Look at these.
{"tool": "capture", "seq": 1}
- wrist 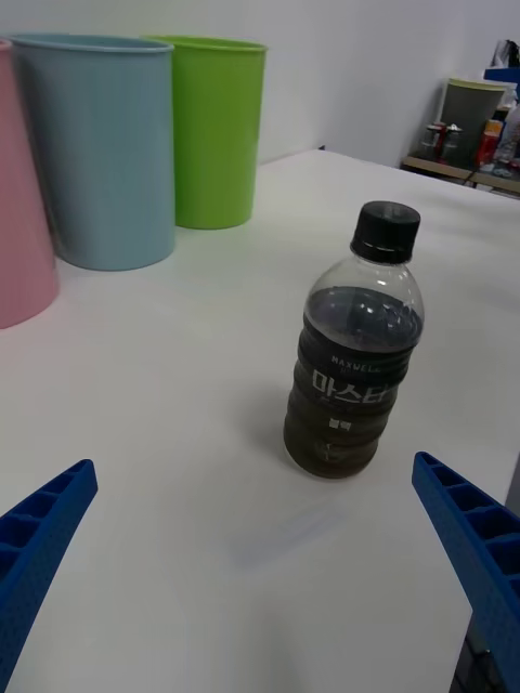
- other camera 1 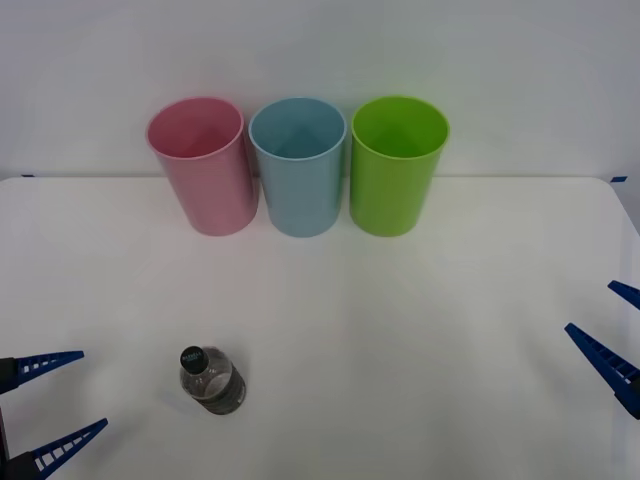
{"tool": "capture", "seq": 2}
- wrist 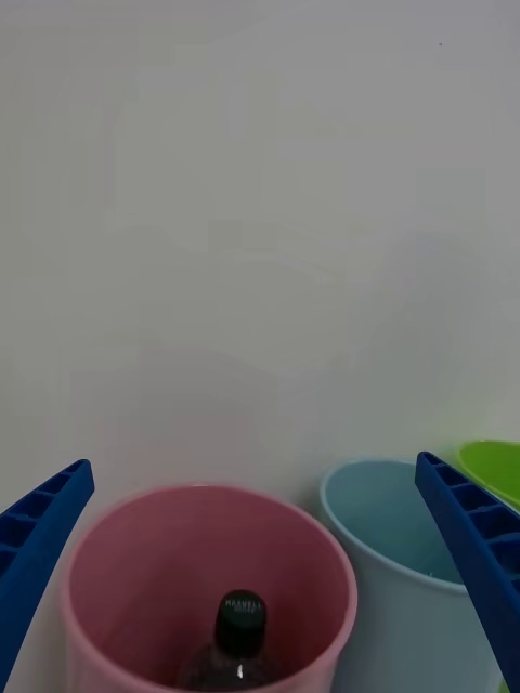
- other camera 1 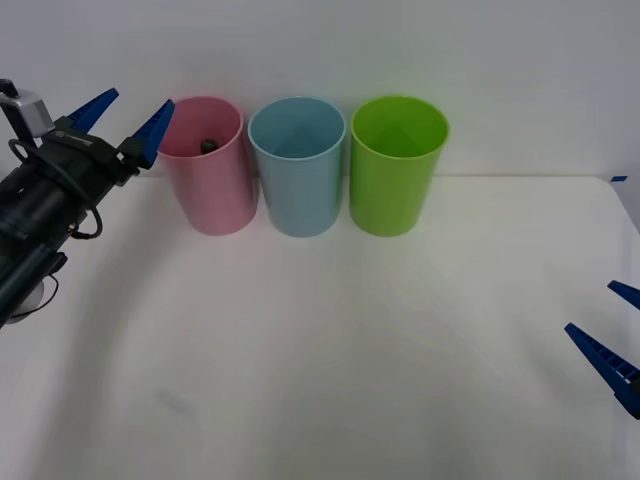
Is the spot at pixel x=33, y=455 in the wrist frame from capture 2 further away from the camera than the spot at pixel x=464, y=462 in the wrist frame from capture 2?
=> Nope
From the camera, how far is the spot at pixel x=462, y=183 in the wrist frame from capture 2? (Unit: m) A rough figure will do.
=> 0.37
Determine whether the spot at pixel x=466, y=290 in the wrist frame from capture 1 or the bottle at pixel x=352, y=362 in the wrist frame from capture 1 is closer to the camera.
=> bottle at pixel x=352, y=362 in the wrist frame from capture 1
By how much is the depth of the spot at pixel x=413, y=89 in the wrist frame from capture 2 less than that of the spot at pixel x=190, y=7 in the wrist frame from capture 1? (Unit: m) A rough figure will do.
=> 0.26
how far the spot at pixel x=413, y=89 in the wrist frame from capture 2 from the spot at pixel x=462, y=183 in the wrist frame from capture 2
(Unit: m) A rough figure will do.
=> 0.09
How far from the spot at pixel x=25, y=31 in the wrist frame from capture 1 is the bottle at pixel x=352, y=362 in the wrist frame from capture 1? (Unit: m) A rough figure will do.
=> 0.51
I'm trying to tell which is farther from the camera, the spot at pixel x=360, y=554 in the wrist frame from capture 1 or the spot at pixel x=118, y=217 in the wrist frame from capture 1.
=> spot at pixel x=118, y=217 in the wrist frame from capture 1
